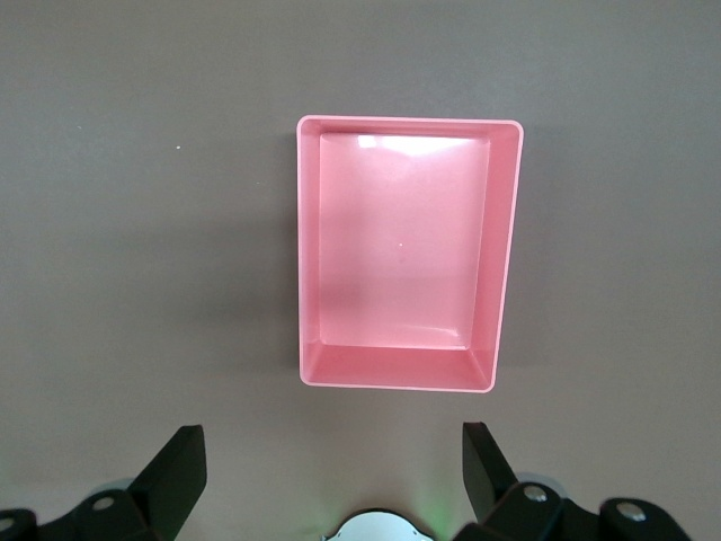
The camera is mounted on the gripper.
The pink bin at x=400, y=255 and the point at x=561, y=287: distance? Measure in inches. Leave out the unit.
9
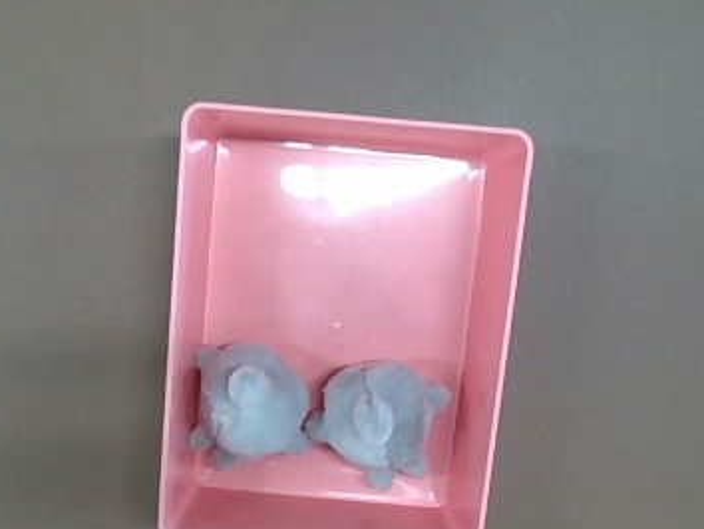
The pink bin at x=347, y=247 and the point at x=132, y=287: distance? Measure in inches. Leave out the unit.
7
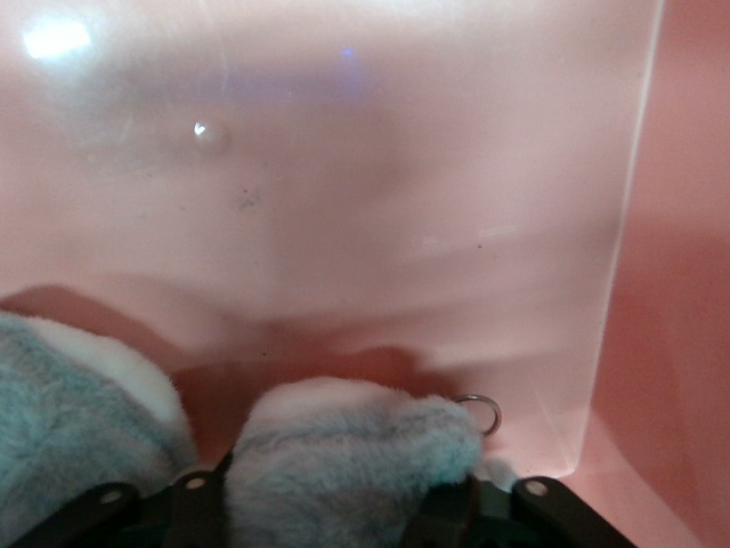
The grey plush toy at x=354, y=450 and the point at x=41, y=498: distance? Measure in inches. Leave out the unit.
3
